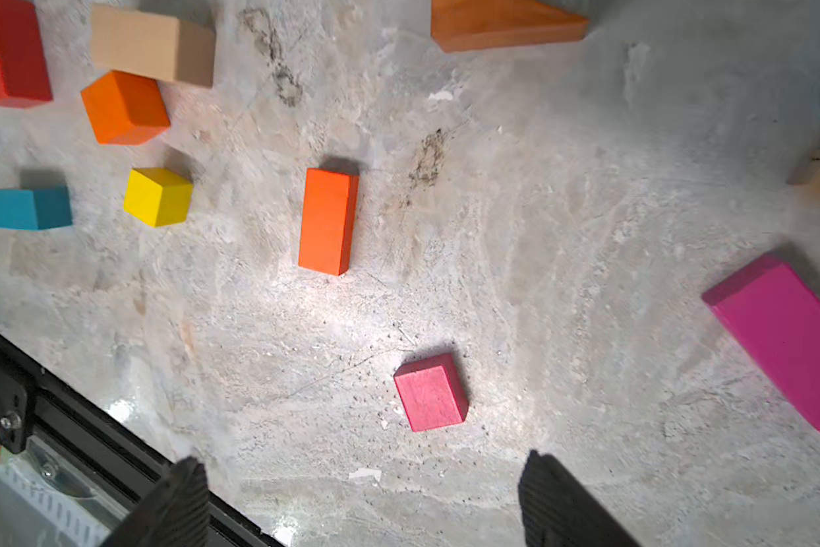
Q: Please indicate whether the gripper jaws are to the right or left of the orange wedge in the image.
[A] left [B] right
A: [A]
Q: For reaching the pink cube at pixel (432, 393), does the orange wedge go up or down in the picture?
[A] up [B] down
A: [B]
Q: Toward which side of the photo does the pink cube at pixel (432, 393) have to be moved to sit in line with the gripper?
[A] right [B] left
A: [B]
